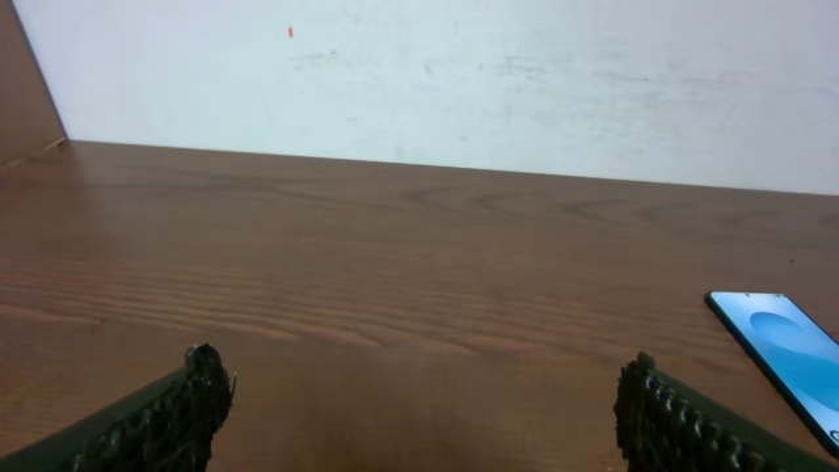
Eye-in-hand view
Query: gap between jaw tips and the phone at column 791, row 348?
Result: 37.9 cm
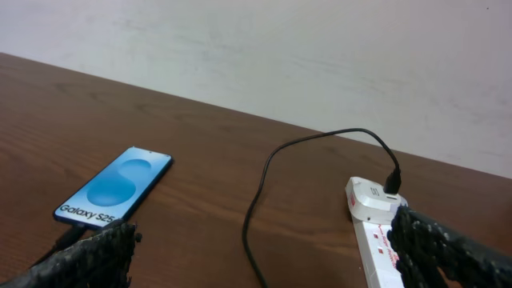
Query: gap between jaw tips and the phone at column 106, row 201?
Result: 28.3 cm
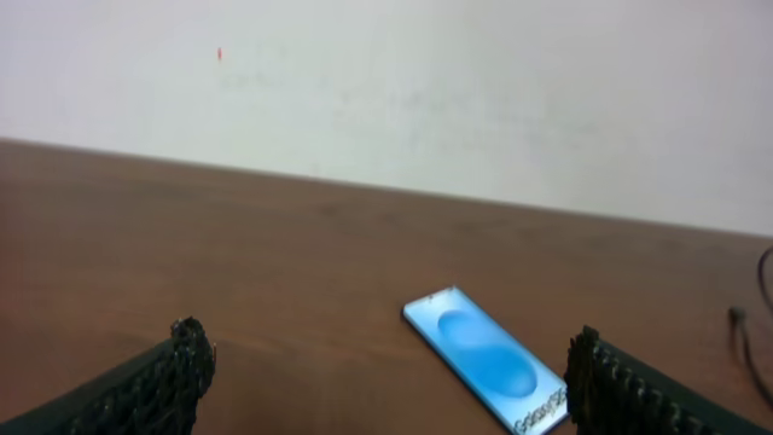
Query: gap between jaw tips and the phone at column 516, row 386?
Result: 27.0 cm
